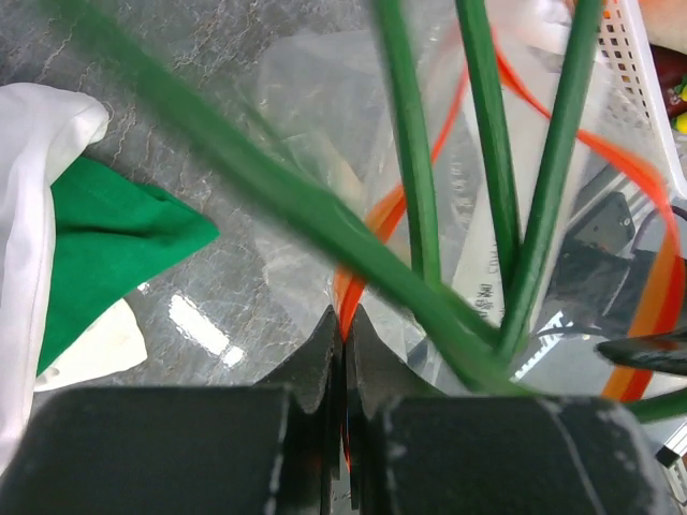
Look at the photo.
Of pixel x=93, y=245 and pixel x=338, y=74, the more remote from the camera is pixel x=338, y=74.
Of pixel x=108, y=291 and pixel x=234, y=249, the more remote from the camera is pixel x=234, y=249.
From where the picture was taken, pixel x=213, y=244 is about 31.4cm away.
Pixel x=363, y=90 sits 32.3cm from the camera.
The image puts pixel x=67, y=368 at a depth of 29.0cm.
